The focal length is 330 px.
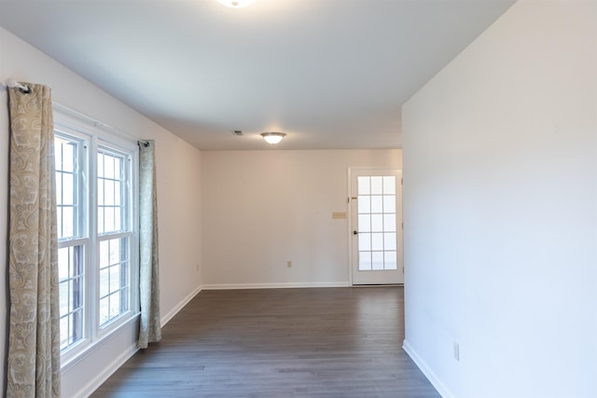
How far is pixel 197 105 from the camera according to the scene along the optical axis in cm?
314

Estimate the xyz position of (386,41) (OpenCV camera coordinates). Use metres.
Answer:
(0.51, -0.92, 1.93)

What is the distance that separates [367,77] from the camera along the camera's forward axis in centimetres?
249

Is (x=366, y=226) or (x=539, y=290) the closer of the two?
(x=539, y=290)

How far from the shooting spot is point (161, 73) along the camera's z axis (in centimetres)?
234

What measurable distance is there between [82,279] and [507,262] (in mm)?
2898

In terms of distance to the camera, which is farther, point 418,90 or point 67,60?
point 418,90

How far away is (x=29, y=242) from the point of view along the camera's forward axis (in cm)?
180

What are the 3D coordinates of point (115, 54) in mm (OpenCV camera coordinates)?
(-1140, -899, 2053)

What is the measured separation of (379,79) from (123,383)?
3.17 m

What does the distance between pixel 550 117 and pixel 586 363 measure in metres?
0.97

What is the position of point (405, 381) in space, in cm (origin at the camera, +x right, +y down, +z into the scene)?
(87, 149, 269)

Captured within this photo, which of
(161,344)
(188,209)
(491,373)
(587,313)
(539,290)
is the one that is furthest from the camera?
(188,209)

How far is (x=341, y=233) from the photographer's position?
19.2 feet

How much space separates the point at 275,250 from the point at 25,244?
423cm

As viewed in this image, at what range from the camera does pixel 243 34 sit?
1.82 m

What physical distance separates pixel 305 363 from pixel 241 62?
2.57 meters

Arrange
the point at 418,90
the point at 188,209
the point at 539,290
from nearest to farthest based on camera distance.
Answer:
1. the point at 539,290
2. the point at 418,90
3. the point at 188,209

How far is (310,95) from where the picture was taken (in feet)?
9.44

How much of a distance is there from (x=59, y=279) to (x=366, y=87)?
2634 mm

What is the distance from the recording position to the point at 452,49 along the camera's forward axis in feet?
6.77

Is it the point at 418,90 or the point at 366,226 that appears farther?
the point at 366,226

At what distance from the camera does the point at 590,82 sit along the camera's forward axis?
1210 millimetres
